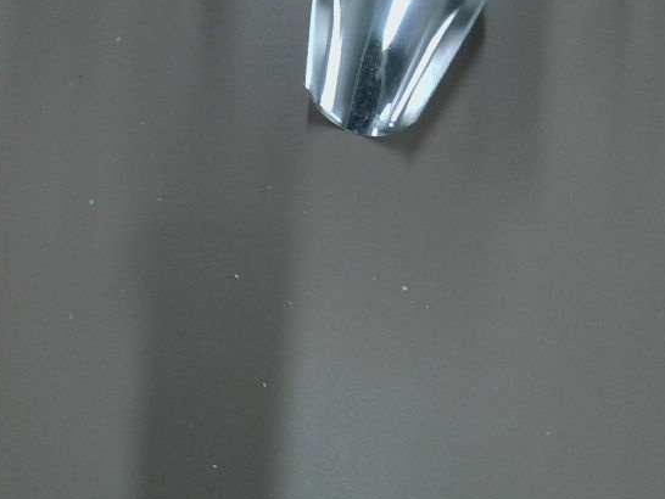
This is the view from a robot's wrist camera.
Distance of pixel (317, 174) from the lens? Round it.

about 13 inches

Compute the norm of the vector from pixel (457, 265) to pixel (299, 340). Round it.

about 4 inches

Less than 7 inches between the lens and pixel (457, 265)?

no

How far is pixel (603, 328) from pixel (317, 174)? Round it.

about 8 inches

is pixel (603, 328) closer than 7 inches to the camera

no

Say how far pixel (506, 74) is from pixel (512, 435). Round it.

about 8 inches

